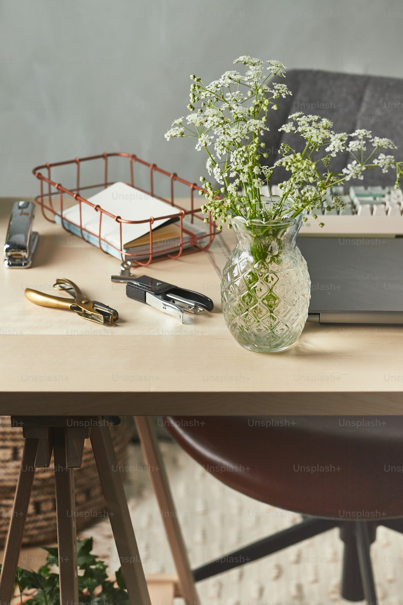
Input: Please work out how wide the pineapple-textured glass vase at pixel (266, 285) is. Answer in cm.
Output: 11 centimetres
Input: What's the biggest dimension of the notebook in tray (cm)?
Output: 23 centimetres
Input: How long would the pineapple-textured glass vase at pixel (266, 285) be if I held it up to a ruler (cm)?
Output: 16 centimetres
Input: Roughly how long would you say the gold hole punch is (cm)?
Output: 13 centimetres
